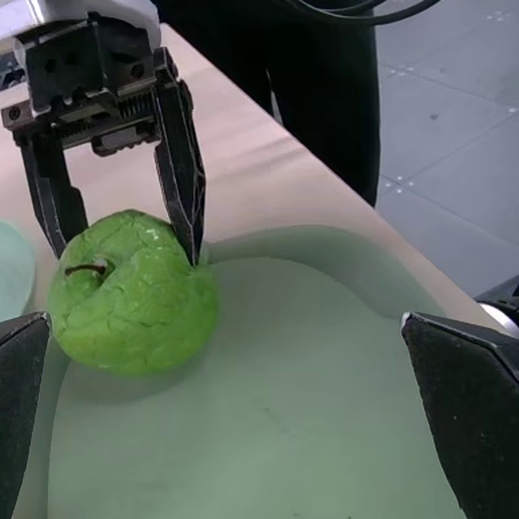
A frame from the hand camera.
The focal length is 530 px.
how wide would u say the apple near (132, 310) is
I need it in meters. approximately 0.064 m
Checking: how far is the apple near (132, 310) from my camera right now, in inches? approximately 8.4 in
